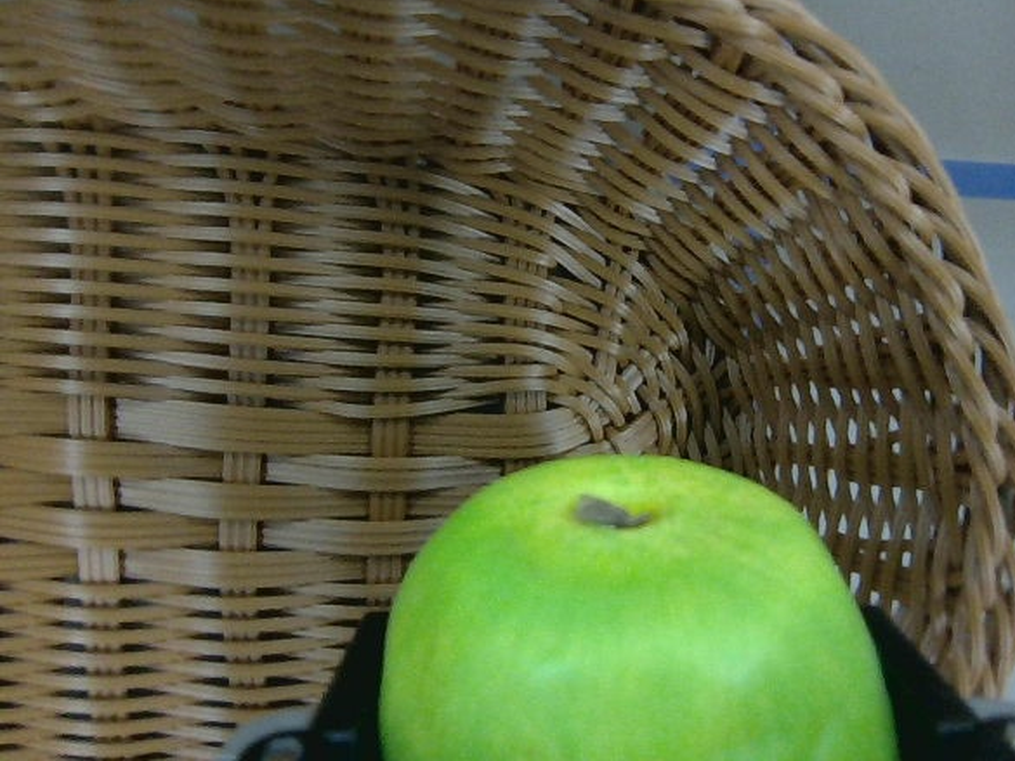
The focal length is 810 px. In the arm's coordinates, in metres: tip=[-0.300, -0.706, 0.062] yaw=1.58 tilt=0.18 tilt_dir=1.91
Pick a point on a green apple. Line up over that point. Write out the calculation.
Green apple: at (611, 605)
Going straight down, the gripper lands at: (618, 635)
Error right in the picture ≈ -0.009 m
Error up in the picture ≈ 0.019 m
Picture right, in the arm's axes = (cos(yaw), sin(yaw)) = (cos(1.58), sin(1.58)) = (-0.009, 1.000)
Picture up, in the arm's axes = (-sin(yaw), cos(yaw)) = (-1.000, -0.009)
Move = error right * picture right + error up * picture up = -0.009 * (-0.009, 1.000) + 0.019 * (-1.000, -0.009) = (-0.019, -0.009) m
Goal = tip + move = (-0.300, -0.706) + (-0.019, -0.009) = (-0.319, -0.715) m
Distance to move = sqrt((-0.019)^2 + (-0.009)^2) = 0.021 m
Lined up before the move (within 0.02 m)? 0.021 >= 0.02, so no
